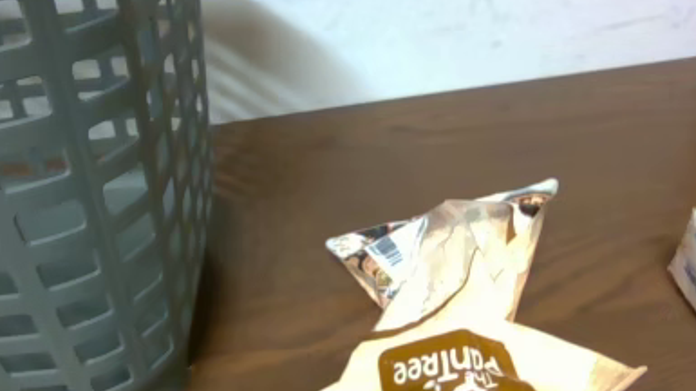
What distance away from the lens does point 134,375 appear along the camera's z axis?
25.5 centimetres

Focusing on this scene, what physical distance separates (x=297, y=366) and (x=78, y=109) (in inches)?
7.67

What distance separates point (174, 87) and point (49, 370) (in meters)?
0.136

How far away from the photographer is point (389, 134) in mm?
569

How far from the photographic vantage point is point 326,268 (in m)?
0.399

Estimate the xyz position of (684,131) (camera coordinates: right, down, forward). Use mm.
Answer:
(296, -56, 547)

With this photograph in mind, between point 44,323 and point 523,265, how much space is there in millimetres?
252

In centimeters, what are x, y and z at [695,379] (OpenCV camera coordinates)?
(17.8, 9.5, 30.9)

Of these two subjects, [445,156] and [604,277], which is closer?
[604,277]

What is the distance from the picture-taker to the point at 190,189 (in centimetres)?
31.8

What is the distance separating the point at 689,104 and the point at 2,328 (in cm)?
61.3

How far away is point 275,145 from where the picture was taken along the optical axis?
0.563 metres

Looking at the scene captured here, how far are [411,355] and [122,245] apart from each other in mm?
136

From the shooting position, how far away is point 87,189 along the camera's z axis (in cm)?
19.6

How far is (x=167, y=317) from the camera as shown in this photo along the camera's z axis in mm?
269

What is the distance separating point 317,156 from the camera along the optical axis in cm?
54.0

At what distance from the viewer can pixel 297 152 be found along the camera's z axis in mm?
549

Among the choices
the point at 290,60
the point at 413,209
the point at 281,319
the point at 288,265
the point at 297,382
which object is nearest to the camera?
the point at 297,382

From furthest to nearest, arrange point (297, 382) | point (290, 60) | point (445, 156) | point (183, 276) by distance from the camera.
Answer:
point (290, 60) > point (445, 156) > point (297, 382) > point (183, 276)

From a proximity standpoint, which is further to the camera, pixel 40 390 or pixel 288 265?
pixel 288 265

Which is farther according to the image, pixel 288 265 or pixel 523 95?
pixel 523 95

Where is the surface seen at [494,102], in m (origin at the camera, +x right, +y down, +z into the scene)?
(0.148, -0.094, 0.623)

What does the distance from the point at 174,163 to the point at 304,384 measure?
13.8 centimetres
